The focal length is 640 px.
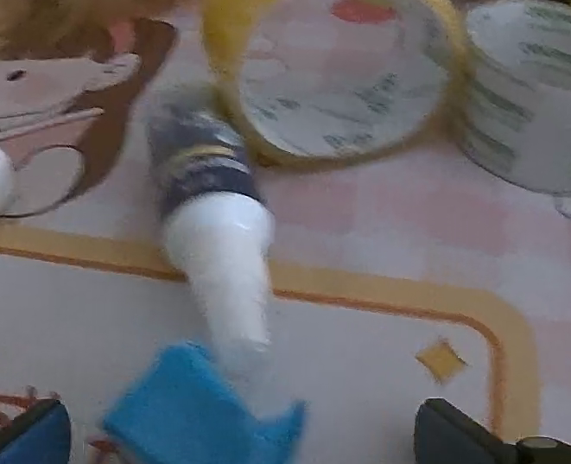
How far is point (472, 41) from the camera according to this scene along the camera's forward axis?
225mm

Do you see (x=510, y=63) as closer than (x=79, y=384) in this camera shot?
No

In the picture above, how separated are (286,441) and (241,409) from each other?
1.3 centimetres

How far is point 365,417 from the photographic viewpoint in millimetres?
167

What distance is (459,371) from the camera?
0.177m

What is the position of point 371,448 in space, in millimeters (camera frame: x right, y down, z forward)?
(23, 56, 161)

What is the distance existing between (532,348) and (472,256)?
0.040 metres

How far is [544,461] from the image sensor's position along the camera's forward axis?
0.273 ft

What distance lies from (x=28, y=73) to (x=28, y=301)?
0.162 m

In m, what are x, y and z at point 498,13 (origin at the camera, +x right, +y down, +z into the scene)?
(0.092, -0.093, 0.255)

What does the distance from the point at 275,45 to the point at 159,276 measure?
0.520ft

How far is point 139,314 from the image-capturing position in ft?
0.637

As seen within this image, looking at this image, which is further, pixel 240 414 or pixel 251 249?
pixel 251 249

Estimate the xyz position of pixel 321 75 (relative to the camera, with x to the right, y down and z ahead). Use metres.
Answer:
(0.017, -0.072, 0.294)

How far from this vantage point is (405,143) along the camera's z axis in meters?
0.246

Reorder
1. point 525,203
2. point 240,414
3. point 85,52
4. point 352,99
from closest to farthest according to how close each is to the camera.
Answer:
1. point 240,414
2. point 525,203
3. point 352,99
4. point 85,52

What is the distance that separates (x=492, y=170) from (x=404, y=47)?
6.1 centimetres

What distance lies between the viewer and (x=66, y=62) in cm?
31.5

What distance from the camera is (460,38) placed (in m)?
0.221

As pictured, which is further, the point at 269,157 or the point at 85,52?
the point at 85,52

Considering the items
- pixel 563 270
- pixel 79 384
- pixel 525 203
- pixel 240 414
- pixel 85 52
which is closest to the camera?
pixel 240 414

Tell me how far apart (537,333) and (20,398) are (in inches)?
6.11

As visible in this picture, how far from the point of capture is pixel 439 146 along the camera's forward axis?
0.253m
